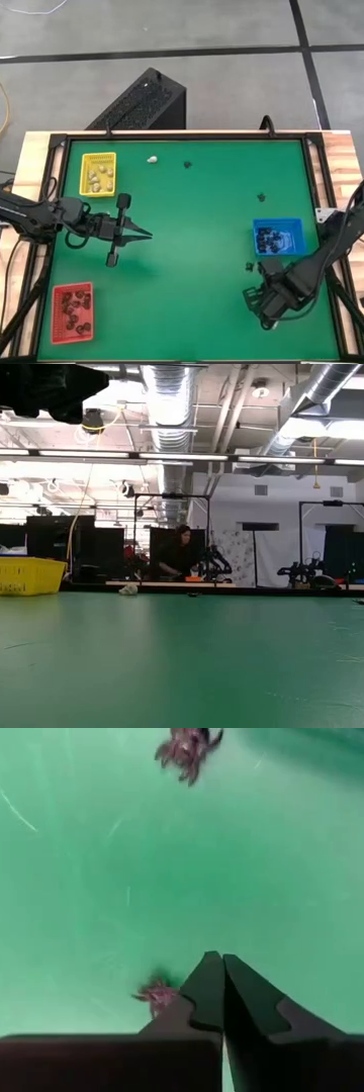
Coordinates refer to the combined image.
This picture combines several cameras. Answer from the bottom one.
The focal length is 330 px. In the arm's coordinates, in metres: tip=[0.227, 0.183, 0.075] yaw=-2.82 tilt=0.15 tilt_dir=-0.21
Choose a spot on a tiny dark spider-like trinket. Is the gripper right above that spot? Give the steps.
Tiny dark spider-like trinket: pixel (156, 995)
Where the gripper would land: (228, 908)
Error right in the image: about -0.040 m
Error up in the image: about -0.052 m
Image right, in the arm's axes = (cos(yaw), sin(yaw)) = (cos(-2.82), sin(-2.82)) = (-0.949, -0.316)
Image up, in the arm's axes = (-sin(yaw), cos(yaw)) = (0.316, -0.949)
Move = error right * image right + error up * image up = -0.040 * (-0.949, -0.316) + (-0.052) * (0.316, -0.949) = (0.022, 0.062) m
Goal = tip + move = (0.227, 0.183) + (0.022, 0.062) = (0.249, 0.245) m
Length of the move = sqrt(0.022^2 + 0.062^2) = 0.066 m
Lined up (within 0.02 m)? 0.066 >= 0.02, so no
